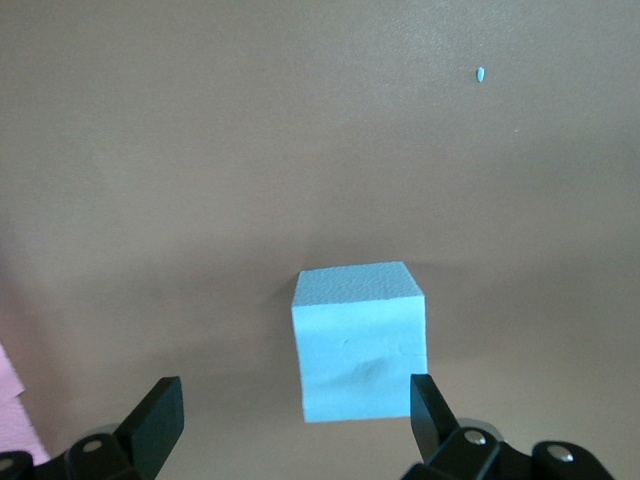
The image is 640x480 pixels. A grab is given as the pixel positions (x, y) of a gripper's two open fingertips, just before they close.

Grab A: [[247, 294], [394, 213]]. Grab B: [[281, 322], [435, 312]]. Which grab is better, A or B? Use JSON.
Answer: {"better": "B", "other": "slips"}

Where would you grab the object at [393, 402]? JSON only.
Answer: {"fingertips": [[284, 339], [435, 329]]}

